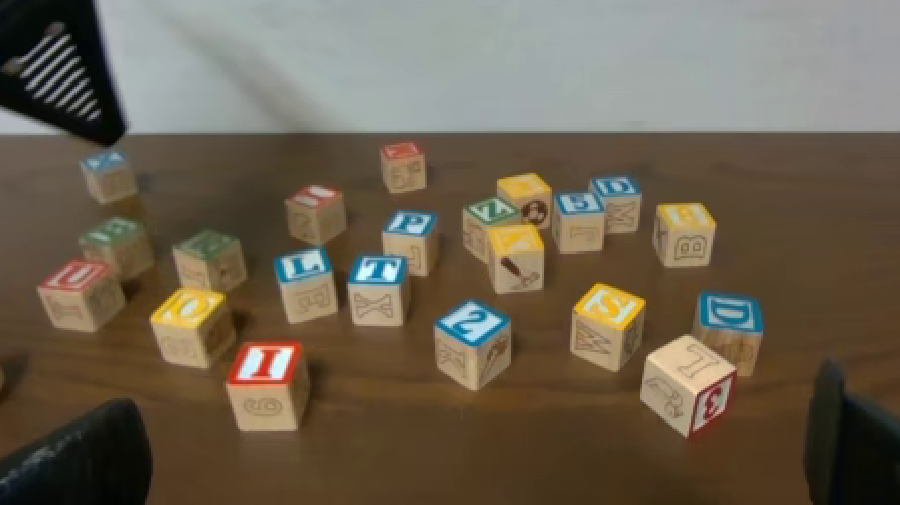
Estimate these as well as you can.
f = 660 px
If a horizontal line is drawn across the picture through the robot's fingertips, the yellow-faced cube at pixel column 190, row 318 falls above it.
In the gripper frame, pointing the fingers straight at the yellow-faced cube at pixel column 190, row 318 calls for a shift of 150 mm left and 118 mm down.
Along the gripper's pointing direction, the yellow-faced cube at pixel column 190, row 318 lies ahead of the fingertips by 218 mm.
